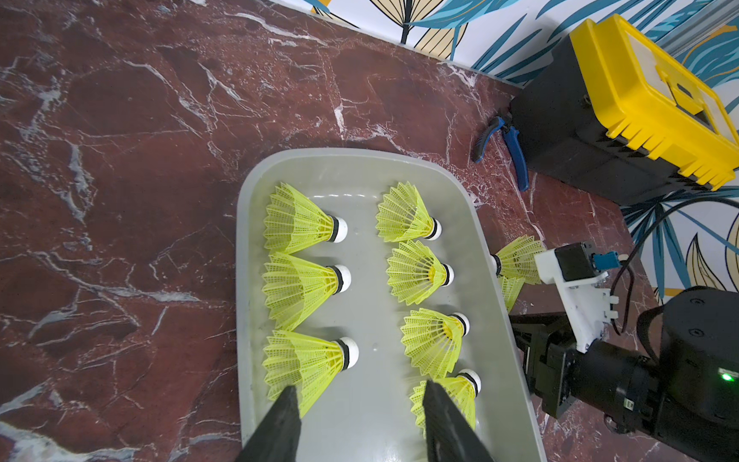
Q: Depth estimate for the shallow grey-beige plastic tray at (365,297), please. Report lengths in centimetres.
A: 30.6 centimetres
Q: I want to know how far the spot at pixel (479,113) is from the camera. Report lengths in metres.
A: 0.518 metres
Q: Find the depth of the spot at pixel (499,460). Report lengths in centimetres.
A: 29.9 centimetres
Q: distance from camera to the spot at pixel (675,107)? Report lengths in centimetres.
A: 39.9 centimetres
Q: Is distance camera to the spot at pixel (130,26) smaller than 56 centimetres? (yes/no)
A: yes
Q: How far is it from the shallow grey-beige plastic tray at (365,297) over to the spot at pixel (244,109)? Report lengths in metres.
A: 0.237 metres
